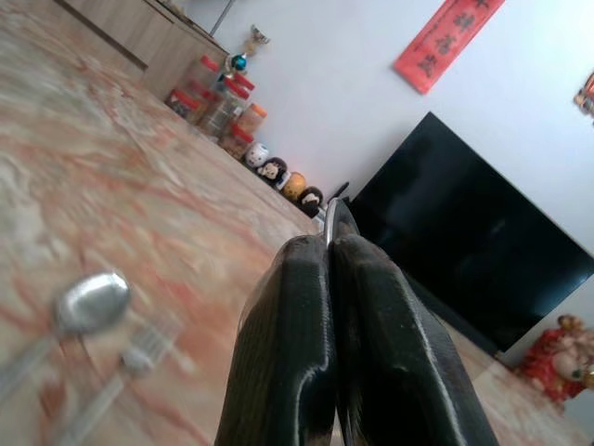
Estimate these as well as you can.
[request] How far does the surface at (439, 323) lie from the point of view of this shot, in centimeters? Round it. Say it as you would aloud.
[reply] seven centimetres
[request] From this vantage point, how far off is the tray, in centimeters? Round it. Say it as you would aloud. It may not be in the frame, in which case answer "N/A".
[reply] N/A
